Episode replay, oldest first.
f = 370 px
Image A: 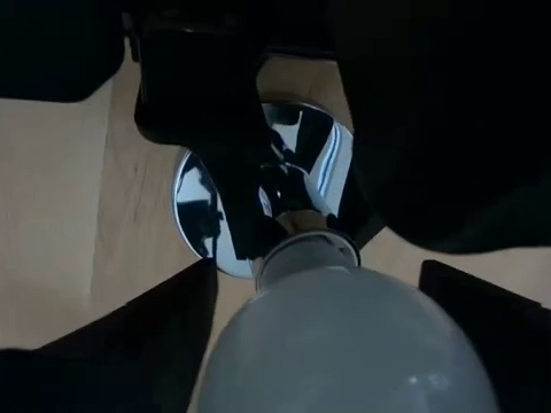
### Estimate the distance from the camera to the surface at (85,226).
The surface at (85,226) lies at roughly 19.1cm from the camera.

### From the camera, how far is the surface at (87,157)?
The surface at (87,157) lies at roughly 17.5cm from the camera.

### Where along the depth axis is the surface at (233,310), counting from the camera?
Measured from the camera, the surface at (233,310) is 23.9cm away.

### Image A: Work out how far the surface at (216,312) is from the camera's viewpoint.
The surface at (216,312) has a depth from the camera of 23.7cm.

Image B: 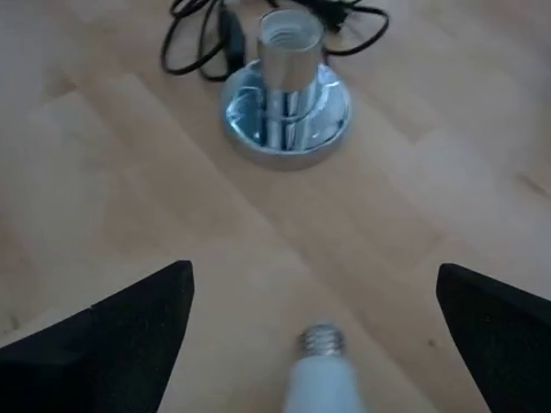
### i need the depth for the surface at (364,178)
From where the picture was taken, the surface at (364,178) is about 26.5cm away.

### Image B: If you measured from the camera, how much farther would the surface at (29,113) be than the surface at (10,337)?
The camera's distance to the surface at (29,113) is greater than its distance to the surface at (10,337) by 7.4cm.

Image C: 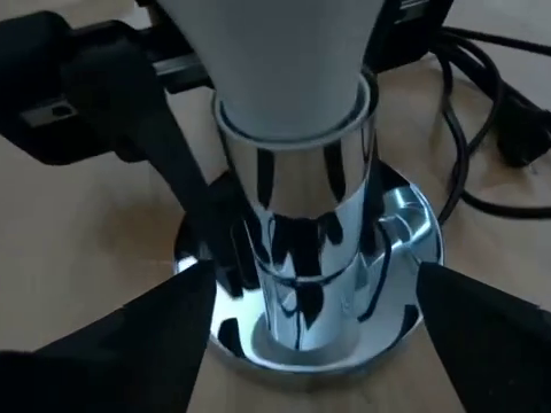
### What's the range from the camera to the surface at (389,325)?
The z-distance from the camera to the surface at (389,325) is 13.3cm.

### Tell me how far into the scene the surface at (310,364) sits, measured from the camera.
The surface at (310,364) lies at roughly 12.9cm from the camera.

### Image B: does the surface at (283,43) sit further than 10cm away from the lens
Yes.

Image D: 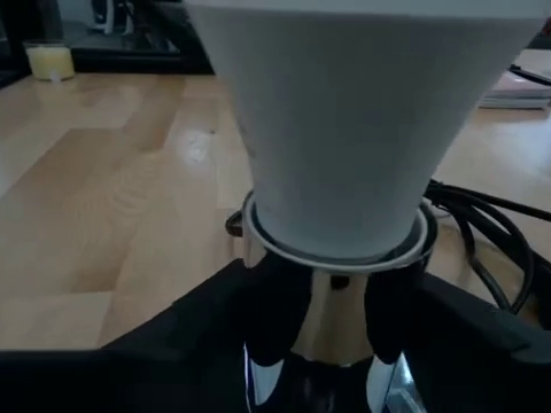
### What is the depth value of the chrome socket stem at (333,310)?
The distance from the camera to the chrome socket stem at (333,310) is 7.8cm.

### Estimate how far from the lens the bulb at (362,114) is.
As far as I can tell, the bulb at (362,114) is 5.1cm from the camera.

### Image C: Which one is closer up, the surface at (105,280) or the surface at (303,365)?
Of the surface at (105,280) and the surface at (303,365), the lower depth value goes to the surface at (303,365).

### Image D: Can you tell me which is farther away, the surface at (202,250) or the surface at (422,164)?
Of the pair the surface at (202,250) and the surface at (422,164), the one farther out is the surface at (202,250).

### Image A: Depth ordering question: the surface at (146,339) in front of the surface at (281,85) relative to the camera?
Yes.

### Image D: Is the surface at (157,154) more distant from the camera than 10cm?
Yes.

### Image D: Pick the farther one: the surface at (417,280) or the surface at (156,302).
Depth comparison of the surface at (417,280) and the surface at (156,302): the farther is the surface at (156,302).

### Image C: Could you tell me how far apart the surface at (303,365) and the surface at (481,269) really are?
Straight-line distance, the surface at (303,365) to the surface at (481,269): 8.5cm.

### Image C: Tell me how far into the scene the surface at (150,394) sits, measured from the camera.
From the lens, the surface at (150,394) is about 7.4cm away.

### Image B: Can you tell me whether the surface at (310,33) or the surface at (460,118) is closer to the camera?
Of the surface at (310,33) and the surface at (460,118), the one in front from the camera's view is the surface at (310,33).

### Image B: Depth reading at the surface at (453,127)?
The image puts the surface at (453,127) at a depth of 29.1cm.

